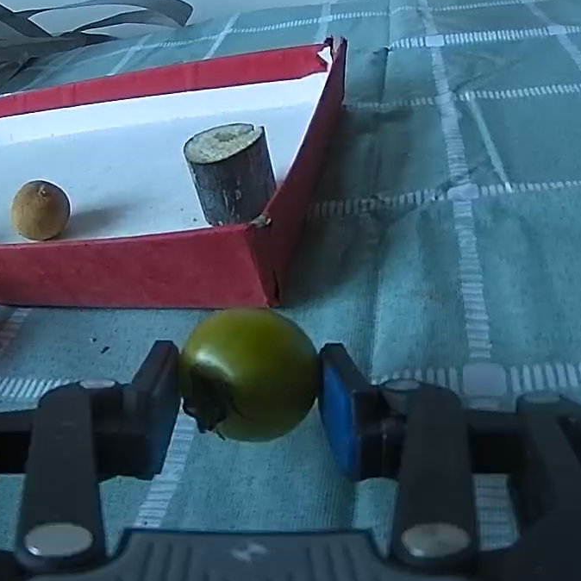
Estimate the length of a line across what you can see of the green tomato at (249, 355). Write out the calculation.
True size ≈ 2.8 cm
Endpoints: (249, 308), (249, 441)
Apparent size = 441 - 308 = 133 px
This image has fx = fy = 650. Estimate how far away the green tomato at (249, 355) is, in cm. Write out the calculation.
Depth = focal length × true size / apparent size = 650 × 2.8 / 133 = 13.7 cm
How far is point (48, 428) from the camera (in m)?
0.079
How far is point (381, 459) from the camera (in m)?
0.092
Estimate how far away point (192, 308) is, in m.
0.229
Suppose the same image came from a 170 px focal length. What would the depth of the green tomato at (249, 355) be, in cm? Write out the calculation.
Depth = focal length × true size / apparent size = 170 × 2.8 / 133 = 3.6 cm
